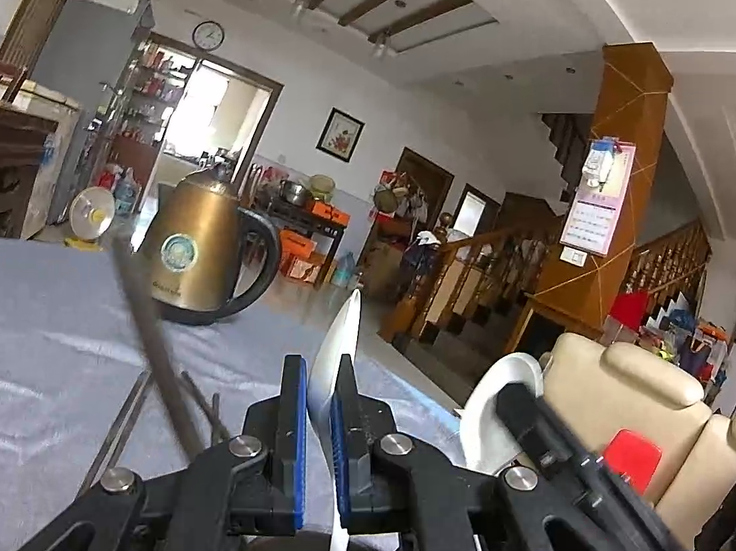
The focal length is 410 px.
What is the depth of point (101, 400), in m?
0.308
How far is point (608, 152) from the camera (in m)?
1.777
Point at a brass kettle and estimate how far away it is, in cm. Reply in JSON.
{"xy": [191, 247], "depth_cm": 54.3}
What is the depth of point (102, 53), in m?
2.271
